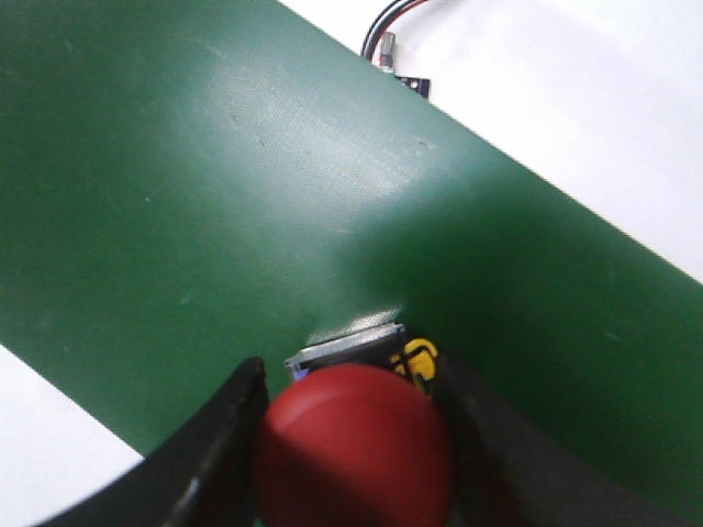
### Tell me by how much the spot at pixel x=464, y=76 is farther from the camera than the spot at pixel x=201, y=219. [m] Round it.
0.06 m.

### Find the distance between the spot at pixel x=571, y=345 and the camera. [m] Round it.
0.16 m.

### What's the distance from my viewpoint to the spot at pixel x=571, y=288? [m] Round it.
0.16 m.

### If I drew a straight line from the spot at pixel x=375, y=298 to the spot at pixel x=464, y=76, how long would it be? [m] Round it.
0.12 m.

### What is the depth value of the spot at pixel x=535, y=240? [m] Round it.
0.16 m.

### Estimate the distance from the camera to the spot at pixel x=388, y=87. [m] Round it.
0.17 m.

### How much distance separates the camera from the spot at pixel x=375, y=298? [m] Round it.
0.17 m.

### Find the real distance, not the image one, between the spot at pixel x=571, y=288 and the spot at pixel x=388, y=87. [m] Round it.
0.08 m.

